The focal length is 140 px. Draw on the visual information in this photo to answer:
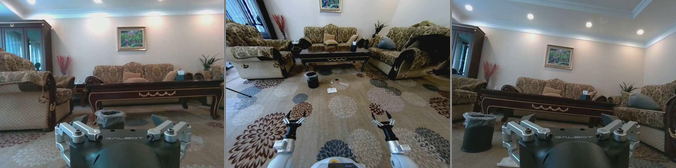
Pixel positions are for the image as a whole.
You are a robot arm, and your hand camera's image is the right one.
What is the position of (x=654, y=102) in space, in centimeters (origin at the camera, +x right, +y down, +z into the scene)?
(151.7, 27.7, 223.2)

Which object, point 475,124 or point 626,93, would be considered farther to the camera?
point 626,93

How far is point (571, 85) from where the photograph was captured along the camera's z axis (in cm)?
369.5

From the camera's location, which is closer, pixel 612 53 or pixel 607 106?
pixel 607 106

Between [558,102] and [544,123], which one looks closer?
[558,102]

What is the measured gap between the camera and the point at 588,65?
13.413 feet

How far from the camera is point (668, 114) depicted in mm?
1414

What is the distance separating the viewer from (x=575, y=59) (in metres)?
4.083

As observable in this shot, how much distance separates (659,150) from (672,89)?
114.3cm

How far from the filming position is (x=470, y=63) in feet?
11.309

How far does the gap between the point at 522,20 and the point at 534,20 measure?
0.378 meters

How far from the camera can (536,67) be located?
156.60 inches

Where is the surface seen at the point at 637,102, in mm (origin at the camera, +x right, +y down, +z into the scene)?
(1259, 283, 2284)

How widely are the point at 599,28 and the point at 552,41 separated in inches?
54.67

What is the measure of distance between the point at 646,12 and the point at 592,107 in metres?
2.681

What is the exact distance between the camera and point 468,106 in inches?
83.80

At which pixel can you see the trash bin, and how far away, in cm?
(478, 131), 109.3 cm

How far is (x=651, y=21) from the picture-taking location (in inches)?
128.96
